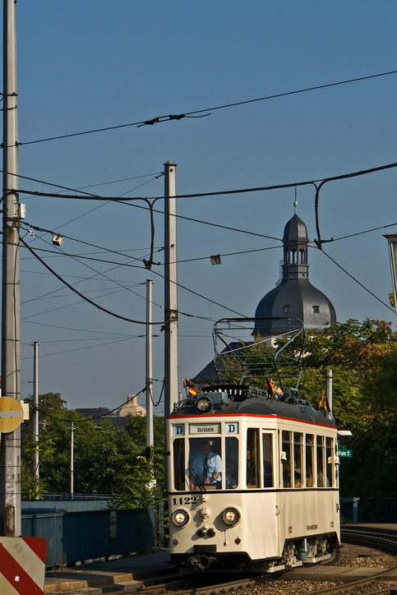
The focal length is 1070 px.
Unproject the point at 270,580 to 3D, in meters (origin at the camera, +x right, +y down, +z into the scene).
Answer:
(1.31, 5.13, 19.28)

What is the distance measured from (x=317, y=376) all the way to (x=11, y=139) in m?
39.7

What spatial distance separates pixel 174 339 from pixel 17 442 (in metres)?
8.65

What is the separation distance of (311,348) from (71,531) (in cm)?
5276

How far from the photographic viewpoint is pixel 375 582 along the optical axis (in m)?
18.9

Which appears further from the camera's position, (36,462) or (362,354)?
(362,354)

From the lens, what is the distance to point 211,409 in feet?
60.4

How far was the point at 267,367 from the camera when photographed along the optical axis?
83.2 ft

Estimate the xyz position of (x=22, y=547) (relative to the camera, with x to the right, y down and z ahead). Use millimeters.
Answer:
(-1712, 2436, 10420)

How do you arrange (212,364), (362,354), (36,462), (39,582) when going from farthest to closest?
1. (362,354)
2. (36,462)
3. (212,364)
4. (39,582)

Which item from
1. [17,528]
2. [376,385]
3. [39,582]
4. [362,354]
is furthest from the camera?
[362,354]

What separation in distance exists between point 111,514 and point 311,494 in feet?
19.0

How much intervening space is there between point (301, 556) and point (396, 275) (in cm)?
792

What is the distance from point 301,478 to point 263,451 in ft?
6.72

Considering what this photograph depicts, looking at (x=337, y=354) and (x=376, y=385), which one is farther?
(x=337, y=354)

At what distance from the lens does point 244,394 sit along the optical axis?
64.8 ft

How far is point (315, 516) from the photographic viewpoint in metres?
21.1

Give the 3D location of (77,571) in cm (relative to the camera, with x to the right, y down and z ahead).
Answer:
(-244, 553, 2155)

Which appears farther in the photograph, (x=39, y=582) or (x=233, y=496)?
(x=233, y=496)

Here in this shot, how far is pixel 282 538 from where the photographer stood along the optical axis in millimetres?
18753

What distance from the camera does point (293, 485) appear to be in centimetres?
1953

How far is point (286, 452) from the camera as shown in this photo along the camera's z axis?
1924 cm

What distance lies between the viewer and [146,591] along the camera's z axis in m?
18.2
